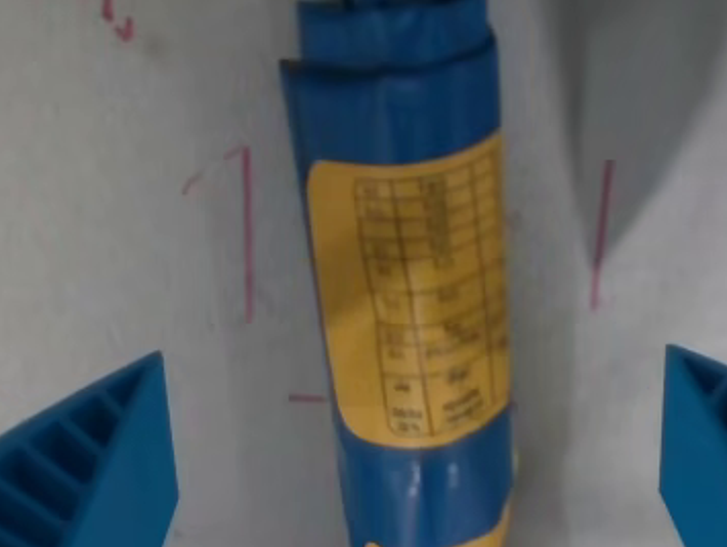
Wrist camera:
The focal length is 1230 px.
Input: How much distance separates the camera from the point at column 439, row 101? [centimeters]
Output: Maybe 18.4 centimeters.
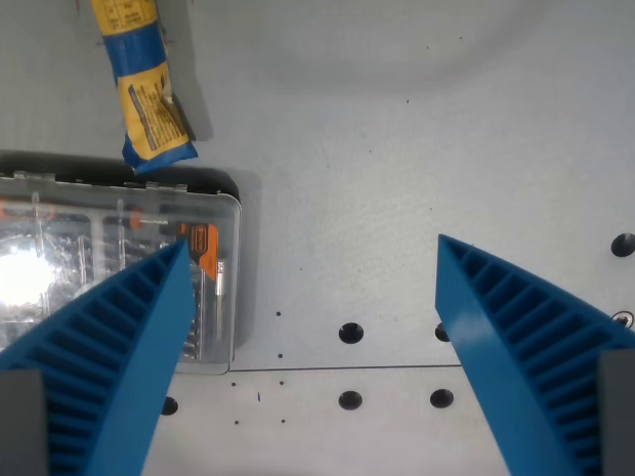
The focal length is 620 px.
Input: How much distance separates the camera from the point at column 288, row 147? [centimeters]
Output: Maybe 39.2 centimeters.
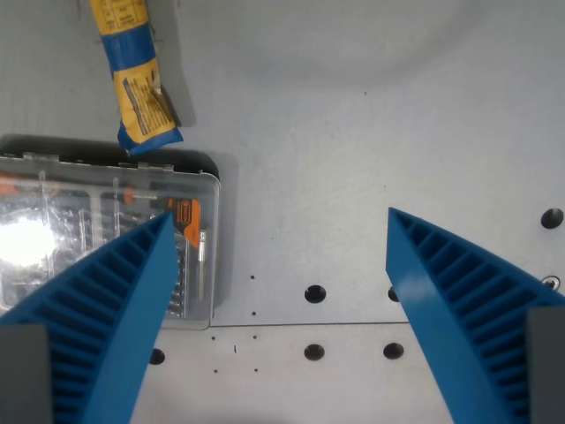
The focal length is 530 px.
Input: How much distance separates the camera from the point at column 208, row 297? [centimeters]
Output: Maybe 42.3 centimeters.
